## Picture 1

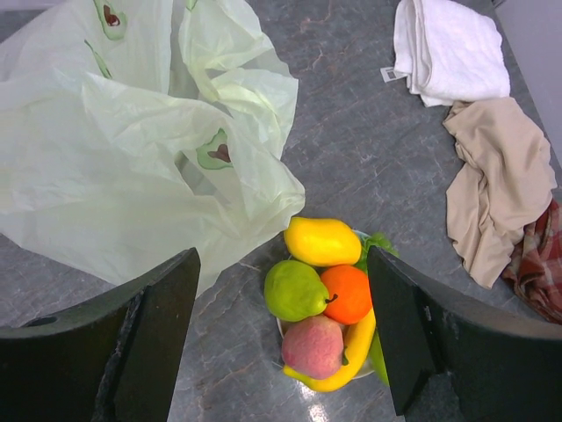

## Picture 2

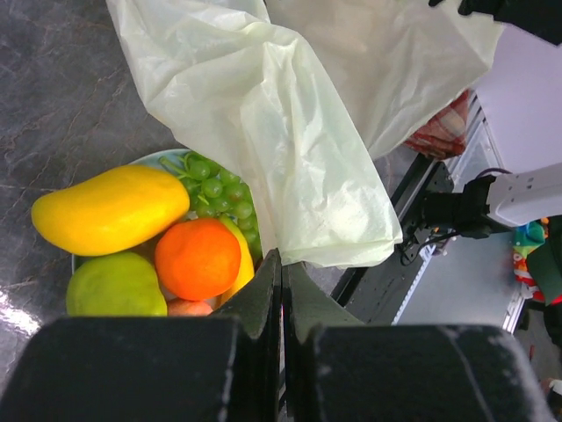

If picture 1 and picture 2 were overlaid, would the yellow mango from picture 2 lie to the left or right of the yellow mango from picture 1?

Left

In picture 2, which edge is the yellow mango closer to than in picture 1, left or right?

Left

